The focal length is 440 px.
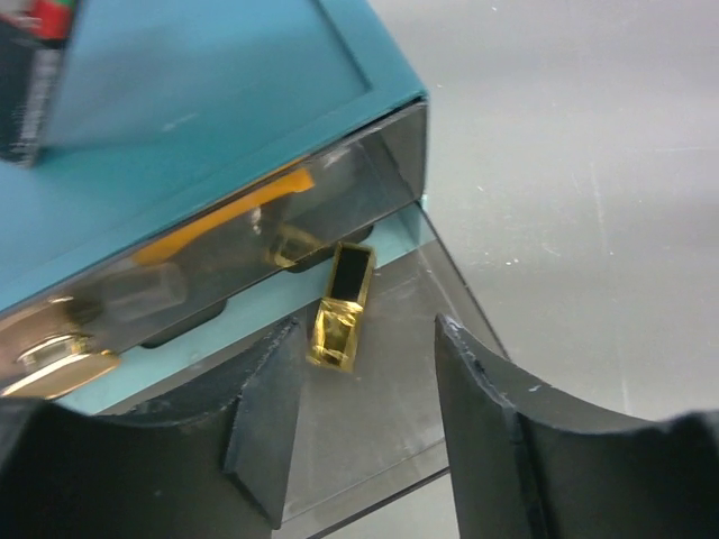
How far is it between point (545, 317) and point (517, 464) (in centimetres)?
22.7

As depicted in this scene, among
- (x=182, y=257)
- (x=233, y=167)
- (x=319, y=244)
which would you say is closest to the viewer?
(x=233, y=167)

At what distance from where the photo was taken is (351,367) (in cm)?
27.5

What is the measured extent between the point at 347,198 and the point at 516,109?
18.8 centimetres

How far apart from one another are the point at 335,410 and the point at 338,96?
0.19 meters

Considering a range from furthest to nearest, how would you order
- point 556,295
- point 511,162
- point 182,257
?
point 511,162
point 556,295
point 182,257

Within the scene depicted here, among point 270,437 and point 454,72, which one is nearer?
point 270,437

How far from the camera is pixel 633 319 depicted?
0.867 feet

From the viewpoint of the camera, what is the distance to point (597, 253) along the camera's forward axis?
27.7 cm

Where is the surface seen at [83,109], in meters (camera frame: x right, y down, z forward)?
(-0.102, -0.058, 0.156)

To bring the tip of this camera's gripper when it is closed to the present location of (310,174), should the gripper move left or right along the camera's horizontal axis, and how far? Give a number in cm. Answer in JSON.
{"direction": "left", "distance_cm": 2.0}

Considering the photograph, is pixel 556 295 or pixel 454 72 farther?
pixel 454 72

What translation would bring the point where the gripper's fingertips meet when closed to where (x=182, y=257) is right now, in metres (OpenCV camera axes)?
(-0.078, -0.024, 0.035)

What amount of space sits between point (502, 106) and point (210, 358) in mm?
266

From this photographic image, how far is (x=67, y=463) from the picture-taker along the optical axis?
40 millimetres

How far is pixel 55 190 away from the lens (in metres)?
0.15

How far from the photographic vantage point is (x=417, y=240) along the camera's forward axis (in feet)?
0.95

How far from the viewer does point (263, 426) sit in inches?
3.71

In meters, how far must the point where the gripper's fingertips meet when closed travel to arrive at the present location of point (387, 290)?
0.14

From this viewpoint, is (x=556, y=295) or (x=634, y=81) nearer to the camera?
(x=556, y=295)

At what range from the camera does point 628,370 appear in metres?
0.26

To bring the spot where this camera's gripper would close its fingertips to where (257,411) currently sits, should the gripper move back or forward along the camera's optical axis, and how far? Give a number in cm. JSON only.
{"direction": "back", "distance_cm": 5.9}

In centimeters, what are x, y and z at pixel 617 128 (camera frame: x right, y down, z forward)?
(17.3, -9.7, 29.8)

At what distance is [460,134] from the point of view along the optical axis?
0.31 metres

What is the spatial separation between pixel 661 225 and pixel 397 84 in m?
0.23

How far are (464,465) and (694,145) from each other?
0.991 feet

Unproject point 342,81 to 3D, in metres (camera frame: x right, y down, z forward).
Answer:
(-0.008, -0.063, 0.147)
